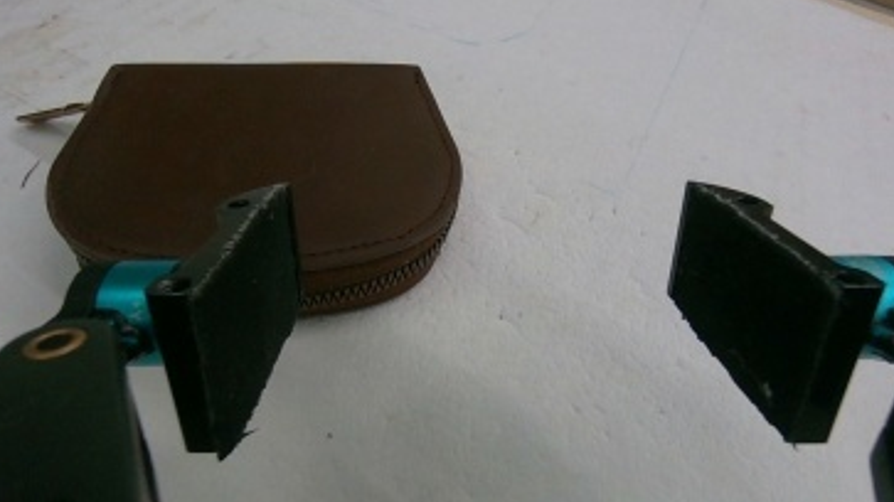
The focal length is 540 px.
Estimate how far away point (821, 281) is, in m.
0.072
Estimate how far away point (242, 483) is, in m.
0.119
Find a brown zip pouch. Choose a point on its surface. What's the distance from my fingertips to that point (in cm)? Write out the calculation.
Where the fingertips would meet: at (484, 276), depth ≈ 11.2 cm
Brown zip pouch: at (195, 134), depth ≈ 14.6 cm
Forward = object depth − fingertip depth = 14.6 − 11.2 = 3.4 cm
Right of the fingertips ≈ -7.6 cm
Down from the fingertips ≈ -3.7 cm
Straight-line distance = √(forward² + right² + down²) = √(3.4² + (-7.6)² + (-3.7)²) = 9.1 cm
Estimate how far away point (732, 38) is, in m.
0.285
